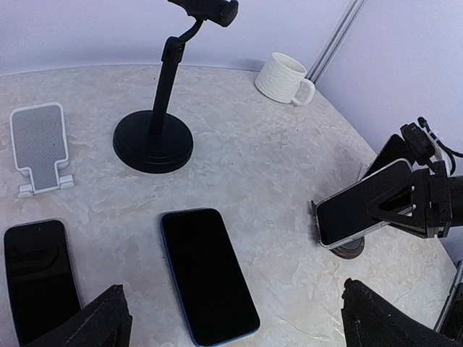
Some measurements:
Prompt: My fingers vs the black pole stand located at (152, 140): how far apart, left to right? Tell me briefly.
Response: Best guess: 0.104 metres to the left.

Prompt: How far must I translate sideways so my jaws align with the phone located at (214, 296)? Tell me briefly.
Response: Something like 0.018 metres to the left.

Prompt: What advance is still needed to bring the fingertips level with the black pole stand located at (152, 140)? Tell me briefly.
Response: Close to 0.244 metres.

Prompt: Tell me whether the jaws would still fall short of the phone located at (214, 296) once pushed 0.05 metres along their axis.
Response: Yes.

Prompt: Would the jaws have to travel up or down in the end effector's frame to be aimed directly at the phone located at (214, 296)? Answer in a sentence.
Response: It's down.

